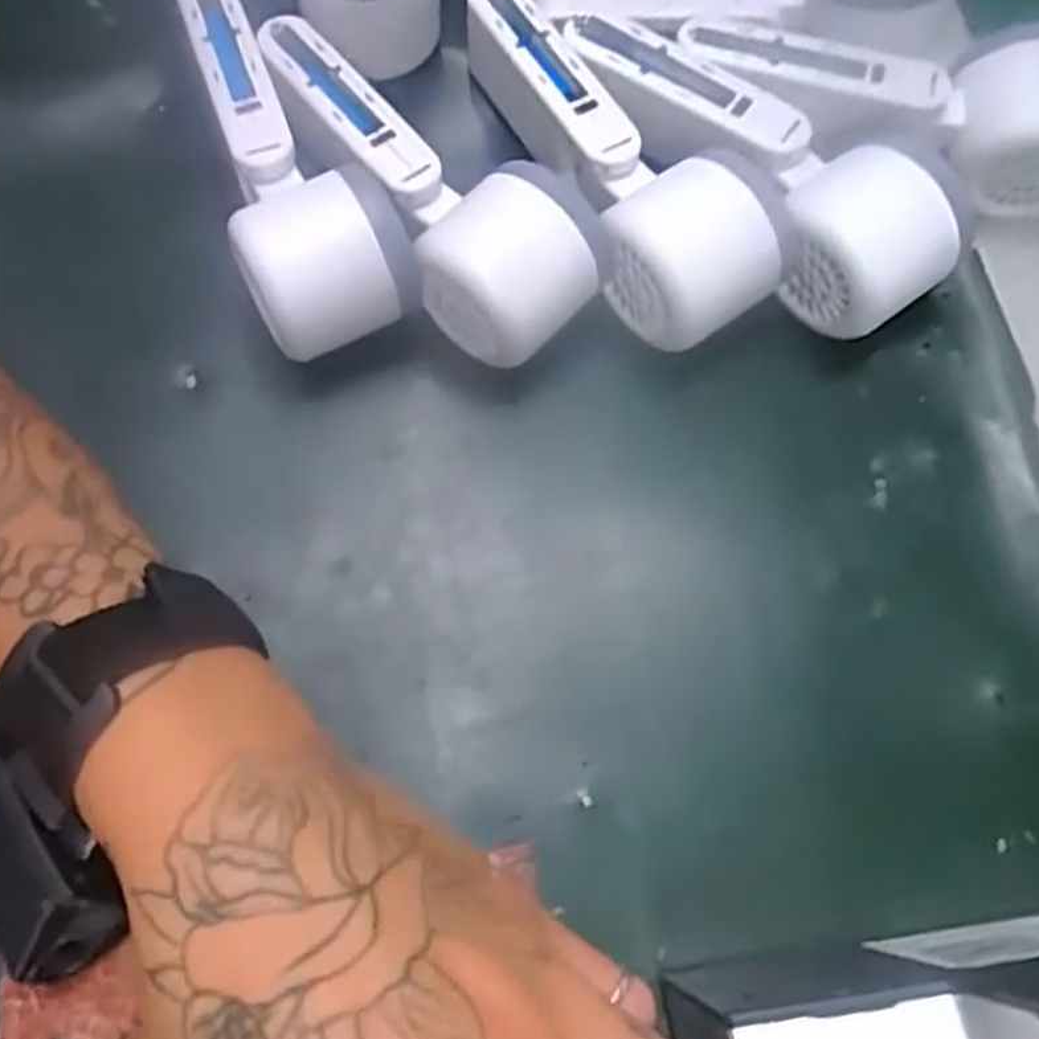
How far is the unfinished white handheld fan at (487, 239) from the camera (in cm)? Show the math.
Edge pixels: (236, 241), (602, 241)
True size ≈ 14.0 cm
Size in pixels = 602 - 236 = 366 px
Focal length ≈ 990 px
Distance from the camera = focal length · true size / size in pixels = 990 · 14.0 / 366 = 37.9 cm
